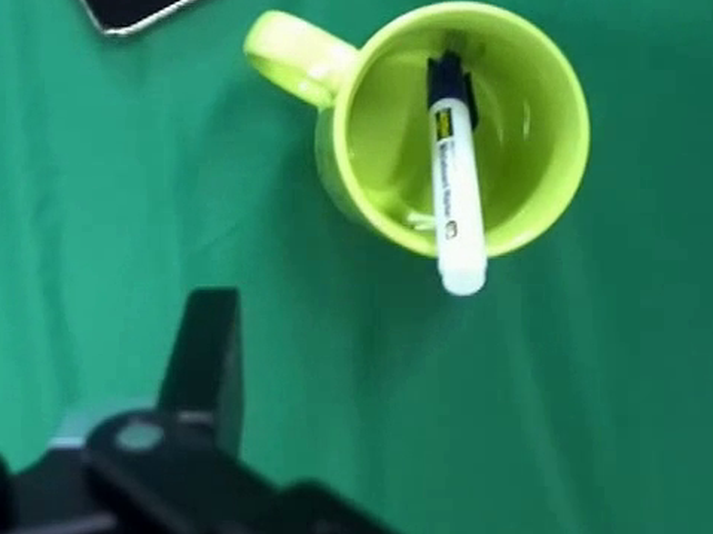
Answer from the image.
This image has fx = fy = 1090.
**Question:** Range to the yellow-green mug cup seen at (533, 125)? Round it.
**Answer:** 41 cm

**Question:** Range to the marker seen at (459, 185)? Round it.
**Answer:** 36 cm

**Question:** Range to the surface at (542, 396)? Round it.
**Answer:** 46 cm

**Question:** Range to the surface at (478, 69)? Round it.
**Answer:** 42 cm

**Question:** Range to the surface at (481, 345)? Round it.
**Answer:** 46 cm

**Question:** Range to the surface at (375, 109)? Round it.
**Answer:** 44 cm

